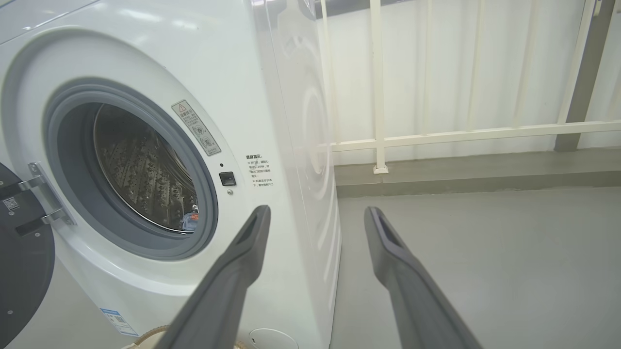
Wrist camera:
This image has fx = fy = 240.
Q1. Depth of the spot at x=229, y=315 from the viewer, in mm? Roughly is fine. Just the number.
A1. 60

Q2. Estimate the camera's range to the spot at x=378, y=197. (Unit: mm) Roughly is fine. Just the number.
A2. 1053

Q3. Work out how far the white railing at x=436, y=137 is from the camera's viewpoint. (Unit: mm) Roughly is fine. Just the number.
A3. 997

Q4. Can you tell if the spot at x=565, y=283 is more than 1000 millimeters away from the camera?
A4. no

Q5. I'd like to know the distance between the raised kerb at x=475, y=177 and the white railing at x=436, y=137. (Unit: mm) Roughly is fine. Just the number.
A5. 221

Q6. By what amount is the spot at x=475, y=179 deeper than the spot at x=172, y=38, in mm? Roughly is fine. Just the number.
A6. 685

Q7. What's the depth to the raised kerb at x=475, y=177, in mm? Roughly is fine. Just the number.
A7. 943

